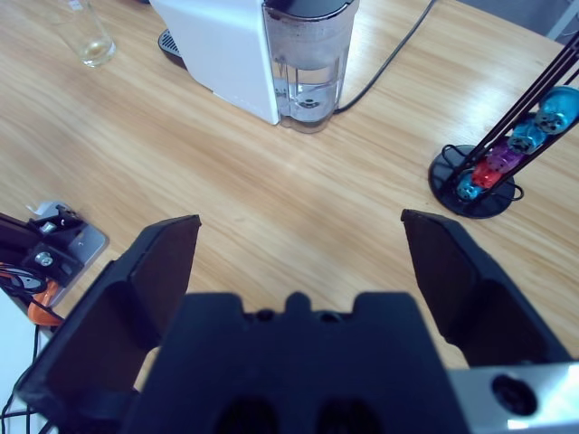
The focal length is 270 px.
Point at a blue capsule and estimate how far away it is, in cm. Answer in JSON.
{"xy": [557, 113], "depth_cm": 20.1}
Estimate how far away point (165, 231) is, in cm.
9.1
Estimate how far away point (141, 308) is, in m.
0.076
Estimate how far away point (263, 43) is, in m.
0.286
